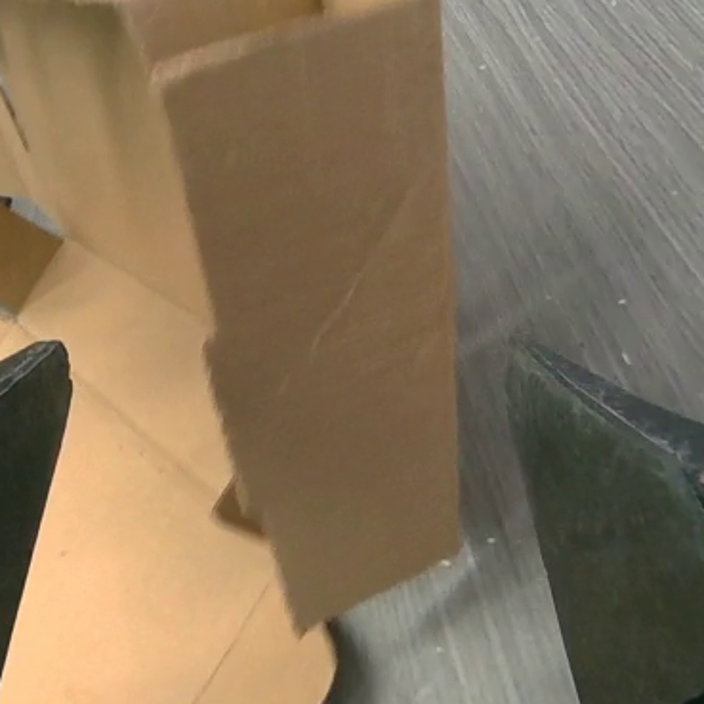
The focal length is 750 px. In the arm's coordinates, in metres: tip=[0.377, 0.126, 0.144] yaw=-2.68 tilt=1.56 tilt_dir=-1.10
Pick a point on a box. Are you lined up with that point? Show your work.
Box: at (216, 105)
Going straight down, the gripper lands at: (369, 433)
Error right in the image ≈ 0.016 m, after correcting for the viewing angle (in raw pixels, the point is left of the landing spot)
Error up in the image ≈ 0.020 m
Image right, in the arm's axes = (cos(yaw), sin(yaw)) = (cos(-2.68), sin(-2.68)) = (-0.895, -0.445)
Image up, in the arm's axes = (-sin(yaw), cos(yaw)) = (0.445, -0.895)
Move = error right × image right + error up × image up = 0.016 × (-0.895, -0.445) + 0.020 × (0.445, -0.895) = (-0.005, -0.025) m
Target = tip + move = (0.377, 0.126) + (-0.005, -0.025) = (0.372, 0.101) m
Distance to move = √((-0.005)² + (-0.025)²) = 0.025 m
Lined up (within 0.02 m)? 0.025 ≥ 0.02, so no
